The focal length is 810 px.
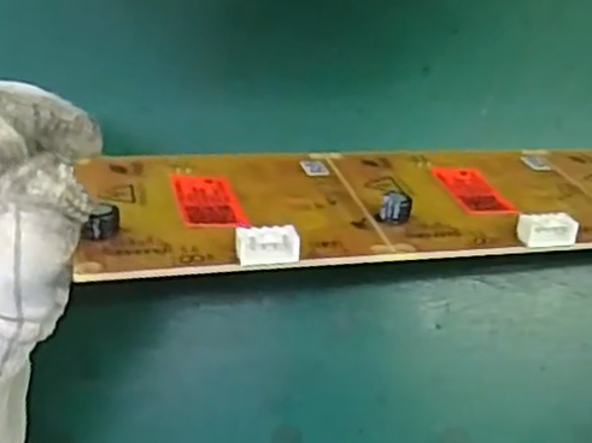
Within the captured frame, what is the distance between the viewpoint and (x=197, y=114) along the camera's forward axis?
282mm

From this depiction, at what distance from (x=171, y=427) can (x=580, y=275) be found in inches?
5.86

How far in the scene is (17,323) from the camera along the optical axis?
18.4 centimetres

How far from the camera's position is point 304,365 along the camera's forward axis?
26.9cm

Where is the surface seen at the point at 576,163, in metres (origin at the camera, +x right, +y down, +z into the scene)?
(0.090, -0.019, 0.252)

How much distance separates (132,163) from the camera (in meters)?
0.227

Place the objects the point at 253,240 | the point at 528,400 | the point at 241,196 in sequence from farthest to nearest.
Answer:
1. the point at 528,400
2. the point at 241,196
3. the point at 253,240

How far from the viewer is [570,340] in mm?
270

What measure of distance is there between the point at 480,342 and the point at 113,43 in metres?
0.160

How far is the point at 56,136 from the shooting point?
0.727 feet

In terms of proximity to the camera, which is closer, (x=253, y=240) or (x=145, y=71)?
(x=253, y=240)

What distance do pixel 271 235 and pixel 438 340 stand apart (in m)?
0.113

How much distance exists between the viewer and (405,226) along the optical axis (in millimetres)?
201

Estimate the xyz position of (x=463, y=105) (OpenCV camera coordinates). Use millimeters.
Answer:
(58, -41, 280)

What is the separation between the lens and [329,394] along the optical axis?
26.7cm

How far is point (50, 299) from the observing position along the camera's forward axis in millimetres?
185

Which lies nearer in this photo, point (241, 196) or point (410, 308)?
point (241, 196)

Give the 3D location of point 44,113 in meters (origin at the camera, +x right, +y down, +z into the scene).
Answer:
(-0.065, -0.028, 0.222)

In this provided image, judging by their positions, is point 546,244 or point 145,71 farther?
point 145,71

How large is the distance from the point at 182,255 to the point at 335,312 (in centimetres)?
9.7

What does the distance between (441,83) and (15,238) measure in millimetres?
161

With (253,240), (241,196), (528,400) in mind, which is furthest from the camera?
(528,400)

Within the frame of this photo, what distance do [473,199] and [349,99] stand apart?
3.09 inches
